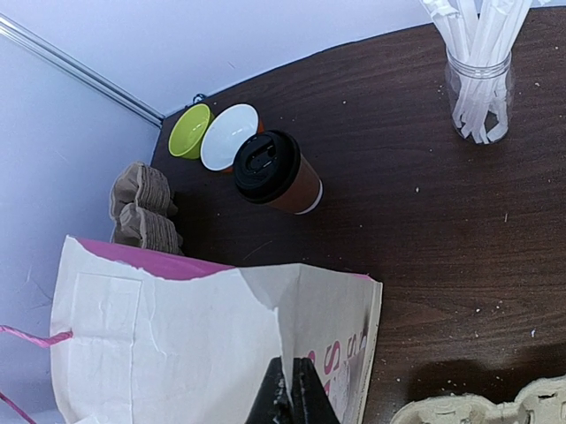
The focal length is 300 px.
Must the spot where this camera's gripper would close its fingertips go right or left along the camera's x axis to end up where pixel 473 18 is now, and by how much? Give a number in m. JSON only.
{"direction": "right", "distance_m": 0.130}

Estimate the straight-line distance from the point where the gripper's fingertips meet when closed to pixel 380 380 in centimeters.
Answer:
24.6

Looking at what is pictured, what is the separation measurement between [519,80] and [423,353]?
0.35 meters

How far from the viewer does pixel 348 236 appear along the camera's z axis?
354mm

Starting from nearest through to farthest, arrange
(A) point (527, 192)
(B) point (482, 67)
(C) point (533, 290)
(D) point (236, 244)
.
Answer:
(B) point (482, 67)
(C) point (533, 290)
(A) point (527, 192)
(D) point (236, 244)

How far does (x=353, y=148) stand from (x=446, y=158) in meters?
0.12

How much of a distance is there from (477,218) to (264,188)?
231 mm

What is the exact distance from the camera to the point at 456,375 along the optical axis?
23.7cm

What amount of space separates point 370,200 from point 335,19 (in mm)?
313

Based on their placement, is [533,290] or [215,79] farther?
[215,79]

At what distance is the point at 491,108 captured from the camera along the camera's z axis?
0.24 metres

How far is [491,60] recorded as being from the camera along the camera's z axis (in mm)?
185

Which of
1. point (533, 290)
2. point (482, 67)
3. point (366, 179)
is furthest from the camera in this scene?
point (366, 179)

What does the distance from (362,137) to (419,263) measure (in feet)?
0.60

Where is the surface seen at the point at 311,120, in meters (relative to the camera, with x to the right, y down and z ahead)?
(0.038, -0.135, 0.442)

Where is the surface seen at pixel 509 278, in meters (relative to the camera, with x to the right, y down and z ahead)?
(0.224, 0.069, 0.239)

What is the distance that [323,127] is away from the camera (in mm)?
427

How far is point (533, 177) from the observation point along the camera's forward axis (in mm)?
251

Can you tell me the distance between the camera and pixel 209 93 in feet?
2.16

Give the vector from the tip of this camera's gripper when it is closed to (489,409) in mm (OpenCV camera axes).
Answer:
(173, 118, 86)

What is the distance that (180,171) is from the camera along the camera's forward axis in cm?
58.9

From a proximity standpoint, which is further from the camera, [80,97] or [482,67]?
[80,97]

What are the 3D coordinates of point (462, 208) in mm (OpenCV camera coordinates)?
(191, -1, 290)

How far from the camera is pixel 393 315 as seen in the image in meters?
0.29

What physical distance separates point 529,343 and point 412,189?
8.52 inches

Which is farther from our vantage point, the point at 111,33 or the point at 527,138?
the point at 111,33

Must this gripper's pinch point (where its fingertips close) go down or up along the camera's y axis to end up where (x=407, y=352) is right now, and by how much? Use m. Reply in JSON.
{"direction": "down", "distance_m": 0.095}
